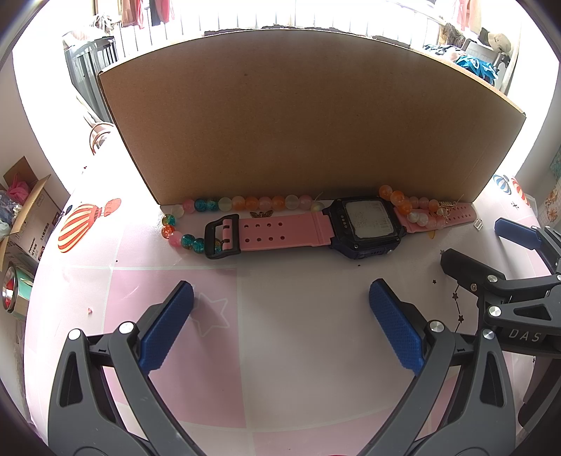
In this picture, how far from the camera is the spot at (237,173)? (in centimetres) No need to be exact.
15 centimetres

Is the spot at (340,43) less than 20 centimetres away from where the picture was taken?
yes

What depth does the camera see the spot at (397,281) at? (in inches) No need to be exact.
5 inches

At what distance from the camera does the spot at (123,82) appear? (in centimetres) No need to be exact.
7 centimetres

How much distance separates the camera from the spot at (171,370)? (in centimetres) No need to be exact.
10 centimetres

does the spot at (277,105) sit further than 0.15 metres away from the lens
no

